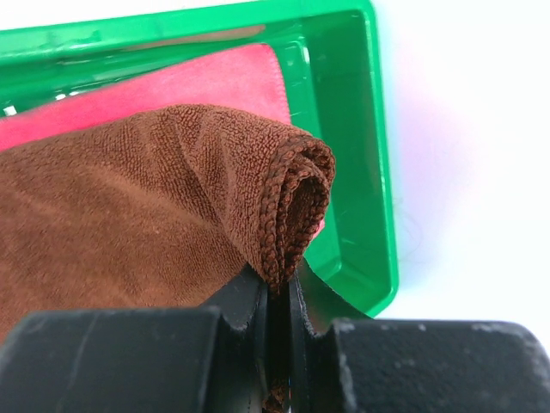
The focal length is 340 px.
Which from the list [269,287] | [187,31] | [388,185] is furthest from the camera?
[388,185]

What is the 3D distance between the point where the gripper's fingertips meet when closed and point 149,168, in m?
0.070

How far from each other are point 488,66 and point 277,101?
0.127 meters

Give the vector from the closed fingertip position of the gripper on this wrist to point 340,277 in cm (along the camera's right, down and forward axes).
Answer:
(5.9, 4.6, 18.3)

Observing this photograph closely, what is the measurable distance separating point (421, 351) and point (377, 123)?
22.9 cm

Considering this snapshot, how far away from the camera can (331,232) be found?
32.3 centimetres

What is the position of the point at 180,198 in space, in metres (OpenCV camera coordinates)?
(-0.046, -0.006, 0.153)

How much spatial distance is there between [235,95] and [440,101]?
0.130 m

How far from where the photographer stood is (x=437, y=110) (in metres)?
0.217

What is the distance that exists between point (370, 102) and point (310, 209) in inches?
6.13

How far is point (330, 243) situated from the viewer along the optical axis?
32.6 cm

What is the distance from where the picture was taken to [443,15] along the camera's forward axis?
0.192 metres

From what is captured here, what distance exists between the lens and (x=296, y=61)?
0.854 feet

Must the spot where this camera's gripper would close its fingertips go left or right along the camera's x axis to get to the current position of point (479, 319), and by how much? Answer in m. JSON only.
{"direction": "right", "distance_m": 0.021}

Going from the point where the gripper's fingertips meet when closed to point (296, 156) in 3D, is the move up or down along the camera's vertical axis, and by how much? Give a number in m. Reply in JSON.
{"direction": "up", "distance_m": 0.034}

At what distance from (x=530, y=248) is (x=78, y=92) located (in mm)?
278

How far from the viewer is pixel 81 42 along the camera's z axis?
134mm

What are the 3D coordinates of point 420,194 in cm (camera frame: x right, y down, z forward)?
(10.4, -1.3, 25.3)

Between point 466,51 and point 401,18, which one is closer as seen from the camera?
point 466,51

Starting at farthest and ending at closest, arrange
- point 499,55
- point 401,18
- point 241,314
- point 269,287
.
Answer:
point 401,18 > point 499,55 > point 269,287 > point 241,314

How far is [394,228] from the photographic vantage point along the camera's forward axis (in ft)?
0.910

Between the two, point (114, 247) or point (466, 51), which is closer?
point (114, 247)

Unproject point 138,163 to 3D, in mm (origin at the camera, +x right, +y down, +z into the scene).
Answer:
(-65, -22, 154)

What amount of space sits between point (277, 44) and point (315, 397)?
0.248m

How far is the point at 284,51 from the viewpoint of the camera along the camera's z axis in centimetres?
25.2

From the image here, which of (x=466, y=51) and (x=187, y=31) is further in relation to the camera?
(x=466, y=51)

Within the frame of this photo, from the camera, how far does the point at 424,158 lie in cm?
23.9
